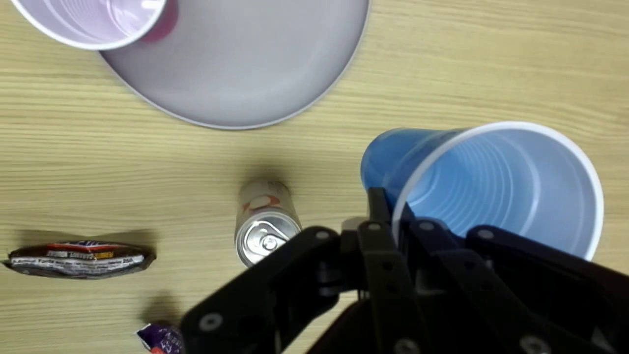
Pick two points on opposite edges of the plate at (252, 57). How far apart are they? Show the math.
True size ≈ 22.4 cm
Edge pixels: (108, 64), (348, 64)
Size in the image = 348 − 108 = 240 px
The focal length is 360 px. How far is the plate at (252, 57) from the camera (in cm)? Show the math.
Distance = focal length × true size ÷ size in the image = 360 × 22.4 ÷ 240 = 33.6 cm
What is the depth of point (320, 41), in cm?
35.7
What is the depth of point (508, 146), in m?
0.179
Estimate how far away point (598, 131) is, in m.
0.462
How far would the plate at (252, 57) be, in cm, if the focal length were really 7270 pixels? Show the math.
Distance = focal length × true size ÷ size in the image = 7270 × 22.4 ÷ 240 = 678.5 cm
